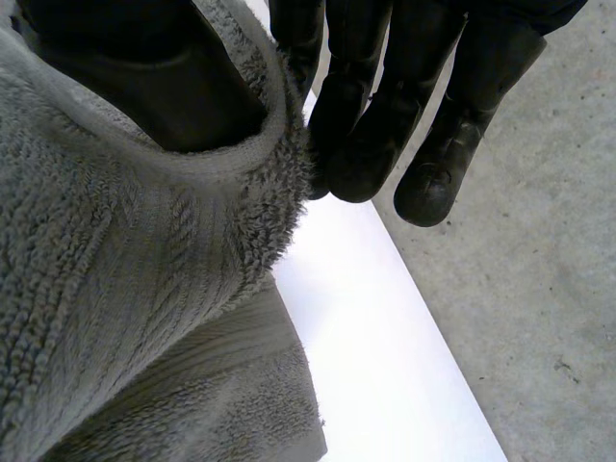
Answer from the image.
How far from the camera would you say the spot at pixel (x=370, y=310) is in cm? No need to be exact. around 40 centimeters
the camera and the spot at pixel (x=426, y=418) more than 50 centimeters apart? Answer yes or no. no
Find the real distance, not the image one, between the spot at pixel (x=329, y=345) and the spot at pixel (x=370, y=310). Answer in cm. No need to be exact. around 9 centimeters
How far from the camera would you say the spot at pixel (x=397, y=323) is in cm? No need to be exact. around 43 centimeters
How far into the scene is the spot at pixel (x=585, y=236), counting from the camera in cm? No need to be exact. around 41 centimeters
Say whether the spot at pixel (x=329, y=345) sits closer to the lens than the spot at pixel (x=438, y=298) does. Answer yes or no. yes
